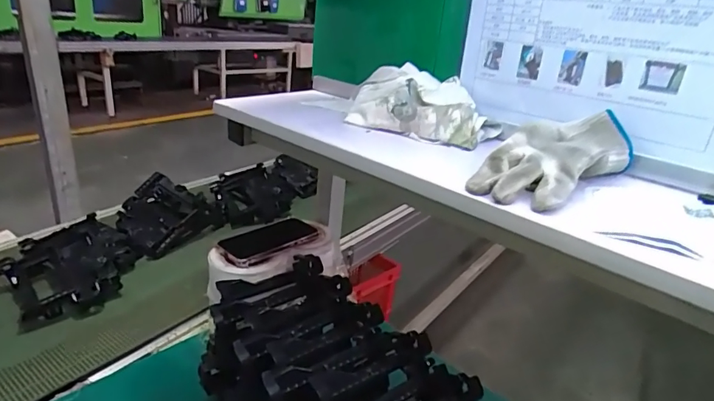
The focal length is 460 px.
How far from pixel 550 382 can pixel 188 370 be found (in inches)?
73.08

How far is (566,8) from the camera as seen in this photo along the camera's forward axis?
0.490 m

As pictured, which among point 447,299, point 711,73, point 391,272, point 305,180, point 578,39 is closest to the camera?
point 711,73

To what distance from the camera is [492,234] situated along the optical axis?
40.7 centimetres

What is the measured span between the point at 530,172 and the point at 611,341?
6.703 feet

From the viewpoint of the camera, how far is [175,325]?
791 millimetres

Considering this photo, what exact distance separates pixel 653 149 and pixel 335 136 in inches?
13.78

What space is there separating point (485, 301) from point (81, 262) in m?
1.965

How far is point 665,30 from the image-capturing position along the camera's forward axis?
436 mm

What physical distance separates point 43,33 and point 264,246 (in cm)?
69.5

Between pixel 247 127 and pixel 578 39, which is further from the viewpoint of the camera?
pixel 247 127

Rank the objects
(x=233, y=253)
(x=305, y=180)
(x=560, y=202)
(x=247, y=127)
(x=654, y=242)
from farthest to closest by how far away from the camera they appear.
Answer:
1. (x=305, y=180)
2. (x=233, y=253)
3. (x=247, y=127)
4. (x=560, y=202)
5. (x=654, y=242)

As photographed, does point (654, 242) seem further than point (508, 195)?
No

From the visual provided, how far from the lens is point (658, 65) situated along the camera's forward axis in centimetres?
44.5

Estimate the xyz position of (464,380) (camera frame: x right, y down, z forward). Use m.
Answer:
(0.122, 0.205, 0.517)

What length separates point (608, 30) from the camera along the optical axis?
468 mm

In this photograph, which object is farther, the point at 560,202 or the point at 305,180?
the point at 305,180

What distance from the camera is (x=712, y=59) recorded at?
414mm

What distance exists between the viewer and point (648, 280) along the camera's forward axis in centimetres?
31.6

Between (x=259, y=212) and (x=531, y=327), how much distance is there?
5.398 ft

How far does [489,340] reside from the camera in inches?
88.88

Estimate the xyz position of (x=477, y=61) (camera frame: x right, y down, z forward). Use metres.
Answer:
(0.152, -0.175, 0.573)

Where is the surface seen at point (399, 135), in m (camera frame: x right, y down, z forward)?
(0.051, -0.078, 0.543)
